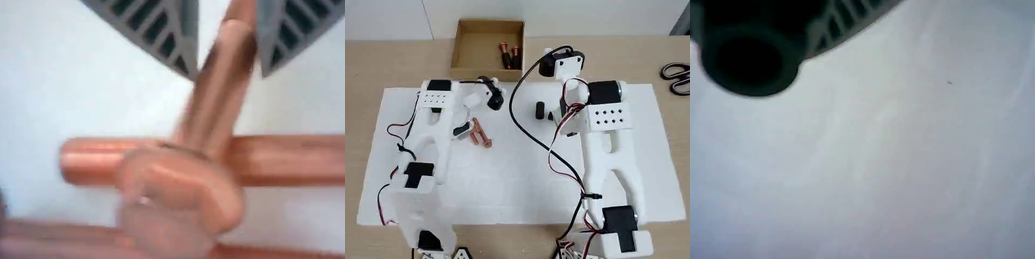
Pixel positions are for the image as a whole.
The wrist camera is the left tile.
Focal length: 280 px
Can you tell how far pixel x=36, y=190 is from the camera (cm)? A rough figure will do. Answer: About 14 cm.
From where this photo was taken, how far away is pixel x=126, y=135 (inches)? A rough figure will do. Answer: 5 in.
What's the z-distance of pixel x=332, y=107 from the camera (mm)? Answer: Around 143 mm.
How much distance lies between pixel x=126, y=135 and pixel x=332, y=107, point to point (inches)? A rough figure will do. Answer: Close to 4 in.
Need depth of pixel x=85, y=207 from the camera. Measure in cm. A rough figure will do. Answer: Approximately 16 cm.
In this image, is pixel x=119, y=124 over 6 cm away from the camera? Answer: yep
